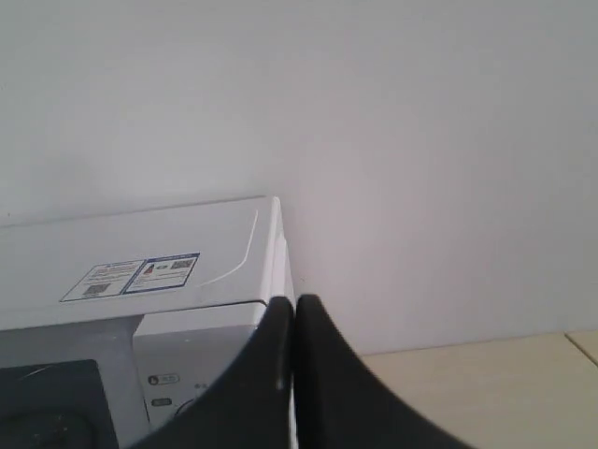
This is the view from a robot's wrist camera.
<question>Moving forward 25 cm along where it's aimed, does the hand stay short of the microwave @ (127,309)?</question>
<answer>no</answer>
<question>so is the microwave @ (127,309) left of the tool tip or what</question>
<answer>yes</answer>
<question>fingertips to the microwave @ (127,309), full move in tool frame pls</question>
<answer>left by 11.1 cm, down by 10.1 cm and forward by 16.5 cm</answer>
